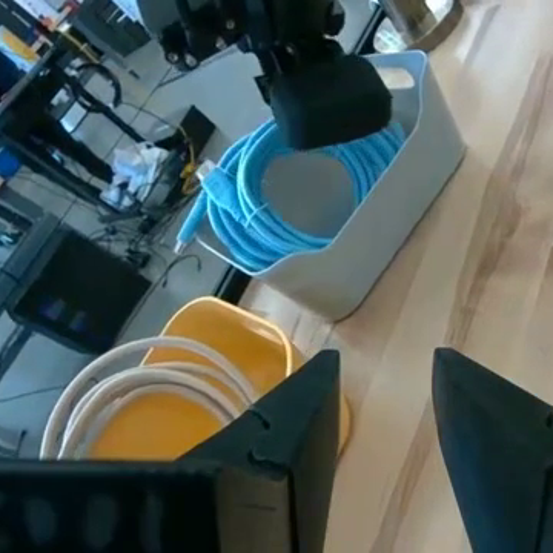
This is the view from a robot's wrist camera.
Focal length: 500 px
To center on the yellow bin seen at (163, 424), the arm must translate left.
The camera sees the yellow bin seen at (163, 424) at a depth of 35.4 cm.
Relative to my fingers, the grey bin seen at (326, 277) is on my left.
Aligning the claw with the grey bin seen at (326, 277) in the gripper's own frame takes 1.7 cm to the left and 5.5 cm down.
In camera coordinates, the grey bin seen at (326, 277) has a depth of 33.2 cm.
